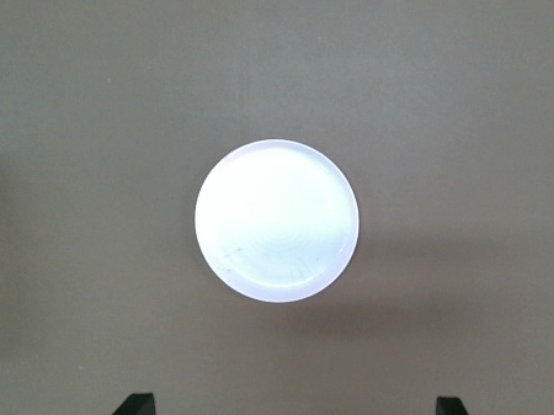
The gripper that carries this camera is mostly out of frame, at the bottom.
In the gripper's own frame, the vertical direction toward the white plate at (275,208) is up.
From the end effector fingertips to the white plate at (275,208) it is 0.40 metres.
